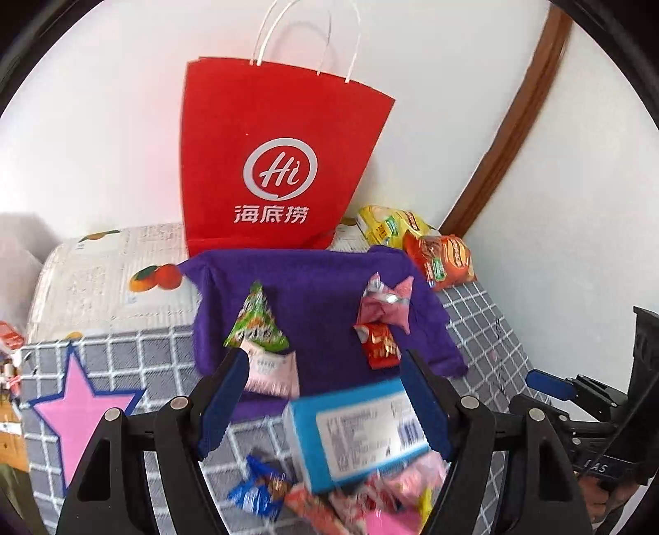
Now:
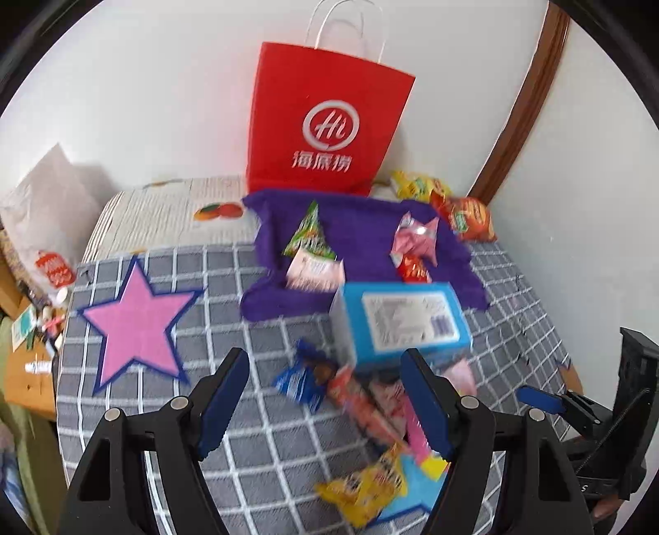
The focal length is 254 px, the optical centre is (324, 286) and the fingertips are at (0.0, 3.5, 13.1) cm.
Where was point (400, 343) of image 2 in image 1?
[362, 465]
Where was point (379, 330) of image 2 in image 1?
[336, 454]
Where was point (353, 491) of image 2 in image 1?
out of view
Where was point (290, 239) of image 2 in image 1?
[232, 326]
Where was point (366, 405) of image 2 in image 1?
[326, 513]
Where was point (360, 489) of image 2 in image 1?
out of view
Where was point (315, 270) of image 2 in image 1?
[263, 369]
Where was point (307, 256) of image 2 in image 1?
[253, 347]
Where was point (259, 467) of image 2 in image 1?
out of view
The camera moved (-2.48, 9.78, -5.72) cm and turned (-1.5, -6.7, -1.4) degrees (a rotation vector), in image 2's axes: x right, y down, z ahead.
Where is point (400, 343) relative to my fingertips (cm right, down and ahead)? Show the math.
Match in image 1: (362, 465)
Lens distortion: too large to triangulate
Estimated depth: about 23.9 cm
Right of the camera: about 7.5 cm
Down from the camera: about 5.7 cm
From the fingertips = (right, down, depth) - fingertips = (7.5, 5.7, 23.9) - (0.0, 3.5, 13.1) = (7.5, 2.2, 10.8) cm
Would closing now pinch that exact spot? no
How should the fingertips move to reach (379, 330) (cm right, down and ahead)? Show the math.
Match in image 1: (336, 454)
Lens distortion: too large to triangulate
Estimated depth: about 24.1 cm
Right of the camera = (x - centre x) * depth / focal length = (379 - 324) * 24.1 / 254 = 5.2 cm
Down from the camera = (y - centre y) * depth / focal length = (330 - 286) * 24.1 / 254 = 4.2 cm
From the fingertips = (right, down, depth) - fingertips = (5.2, 4.2, 24.1) - (0.0, 3.5, 13.1) = (5.2, 0.7, 11.0) cm
Would closing now pinch that exact spot? no
